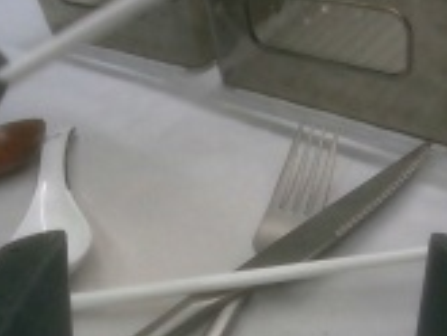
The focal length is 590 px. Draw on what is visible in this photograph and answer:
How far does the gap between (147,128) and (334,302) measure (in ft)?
0.505

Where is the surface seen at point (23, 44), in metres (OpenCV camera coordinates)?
(-0.148, -0.090, 0.439)

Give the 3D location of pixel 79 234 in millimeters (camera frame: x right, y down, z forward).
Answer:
(-64, 30, 259)

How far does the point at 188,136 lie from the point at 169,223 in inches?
2.49

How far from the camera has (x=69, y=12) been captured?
40.5 cm

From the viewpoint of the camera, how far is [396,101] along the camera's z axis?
269 millimetres

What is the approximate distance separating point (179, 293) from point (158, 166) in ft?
0.298

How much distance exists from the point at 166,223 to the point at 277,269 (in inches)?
2.64

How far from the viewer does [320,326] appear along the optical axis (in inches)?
8.23

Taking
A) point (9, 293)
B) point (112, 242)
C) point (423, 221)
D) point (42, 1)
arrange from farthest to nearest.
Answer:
point (42, 1), point (112, 242), point (423, 221), point (9, 293)

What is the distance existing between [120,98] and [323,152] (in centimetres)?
13.4

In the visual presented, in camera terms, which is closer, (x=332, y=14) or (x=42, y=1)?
(x=332, y=14)

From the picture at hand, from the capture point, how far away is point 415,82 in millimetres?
257

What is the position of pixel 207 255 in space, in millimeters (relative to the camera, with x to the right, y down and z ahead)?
(-7, 37, 245)

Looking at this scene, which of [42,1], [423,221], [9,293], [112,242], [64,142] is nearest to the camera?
[9,293]

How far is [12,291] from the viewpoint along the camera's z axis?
77 mm

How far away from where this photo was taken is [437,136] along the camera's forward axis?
26.6 centimetres

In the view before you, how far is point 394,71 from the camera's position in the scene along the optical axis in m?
0.261

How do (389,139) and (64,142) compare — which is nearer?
(389,139)

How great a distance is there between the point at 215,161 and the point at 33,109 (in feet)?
0.449

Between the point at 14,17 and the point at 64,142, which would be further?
the point at 14,17

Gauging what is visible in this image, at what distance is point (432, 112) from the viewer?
260mm

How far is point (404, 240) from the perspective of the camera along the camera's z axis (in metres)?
0.233
